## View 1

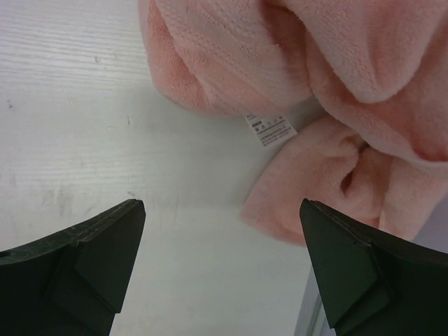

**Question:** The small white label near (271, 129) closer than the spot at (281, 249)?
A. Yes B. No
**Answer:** A

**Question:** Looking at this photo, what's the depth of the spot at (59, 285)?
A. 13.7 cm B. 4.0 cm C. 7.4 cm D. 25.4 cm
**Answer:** C

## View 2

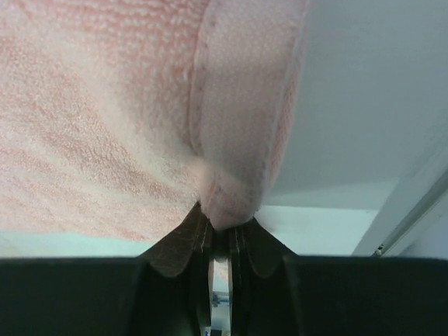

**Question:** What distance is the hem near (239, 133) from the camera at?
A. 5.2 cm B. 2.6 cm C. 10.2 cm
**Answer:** C

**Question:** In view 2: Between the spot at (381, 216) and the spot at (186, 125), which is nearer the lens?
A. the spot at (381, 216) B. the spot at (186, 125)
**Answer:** B

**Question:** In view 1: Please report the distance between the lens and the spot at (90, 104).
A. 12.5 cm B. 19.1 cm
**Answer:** B

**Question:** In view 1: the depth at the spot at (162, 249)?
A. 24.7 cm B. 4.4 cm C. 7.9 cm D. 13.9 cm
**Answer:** A

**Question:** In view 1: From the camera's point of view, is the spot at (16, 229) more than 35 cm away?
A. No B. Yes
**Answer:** A

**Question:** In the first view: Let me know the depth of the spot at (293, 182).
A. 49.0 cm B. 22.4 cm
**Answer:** B

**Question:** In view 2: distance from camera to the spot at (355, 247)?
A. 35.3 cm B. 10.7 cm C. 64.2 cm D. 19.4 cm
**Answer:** D

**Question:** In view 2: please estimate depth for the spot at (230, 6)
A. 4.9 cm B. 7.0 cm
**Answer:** B

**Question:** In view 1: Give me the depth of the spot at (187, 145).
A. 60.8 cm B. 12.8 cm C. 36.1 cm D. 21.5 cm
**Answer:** D

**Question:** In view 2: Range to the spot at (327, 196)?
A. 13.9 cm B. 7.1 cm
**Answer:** A

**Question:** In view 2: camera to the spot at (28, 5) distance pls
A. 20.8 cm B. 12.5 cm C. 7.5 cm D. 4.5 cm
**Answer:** C

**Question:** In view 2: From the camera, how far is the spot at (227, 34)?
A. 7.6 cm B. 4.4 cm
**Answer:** A

